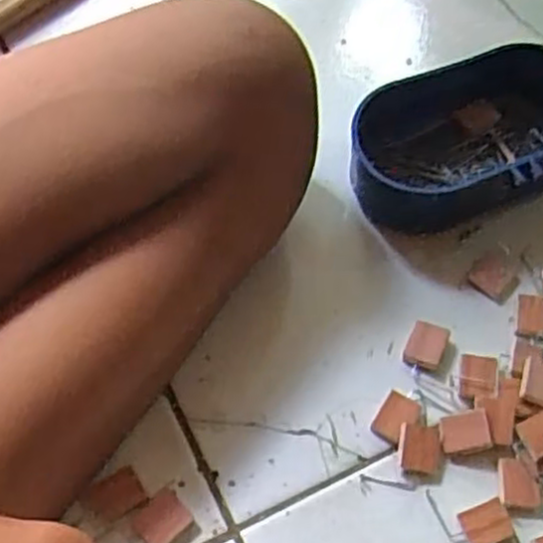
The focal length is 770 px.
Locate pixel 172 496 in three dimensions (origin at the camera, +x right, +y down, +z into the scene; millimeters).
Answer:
(-47, 108, 364)

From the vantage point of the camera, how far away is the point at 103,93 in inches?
13.41

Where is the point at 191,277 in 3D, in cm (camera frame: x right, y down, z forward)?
(-3.6, 0.3, 35.2)

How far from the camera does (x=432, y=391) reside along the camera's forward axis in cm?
39.5

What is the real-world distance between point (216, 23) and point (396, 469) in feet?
0.76

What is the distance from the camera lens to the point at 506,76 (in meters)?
0.45

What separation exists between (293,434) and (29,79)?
0.677ft

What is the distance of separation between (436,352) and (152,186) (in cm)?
17.2

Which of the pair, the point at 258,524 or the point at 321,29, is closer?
the point at 258,524

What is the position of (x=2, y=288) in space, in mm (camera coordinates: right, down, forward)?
(-112, 7, 327)

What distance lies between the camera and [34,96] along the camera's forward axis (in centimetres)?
33.7

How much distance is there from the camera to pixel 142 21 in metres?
0.36

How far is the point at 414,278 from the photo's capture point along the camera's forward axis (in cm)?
43.1

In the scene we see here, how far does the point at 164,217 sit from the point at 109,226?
2.4 centimetres

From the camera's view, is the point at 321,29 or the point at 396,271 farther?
the point at 321,29

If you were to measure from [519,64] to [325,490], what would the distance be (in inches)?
10.72

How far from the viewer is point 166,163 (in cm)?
34.8

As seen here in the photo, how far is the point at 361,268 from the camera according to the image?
43.6 centimetres

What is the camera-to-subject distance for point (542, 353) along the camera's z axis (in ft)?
1.32

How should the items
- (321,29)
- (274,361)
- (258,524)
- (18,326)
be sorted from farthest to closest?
1. (321,29)
2. (274,361)
3. (258,524)
4. (18,326)

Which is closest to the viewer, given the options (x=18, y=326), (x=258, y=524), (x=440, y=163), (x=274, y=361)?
(x=18, y=326)

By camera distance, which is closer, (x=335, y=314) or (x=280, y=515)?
(x=280, y=515)
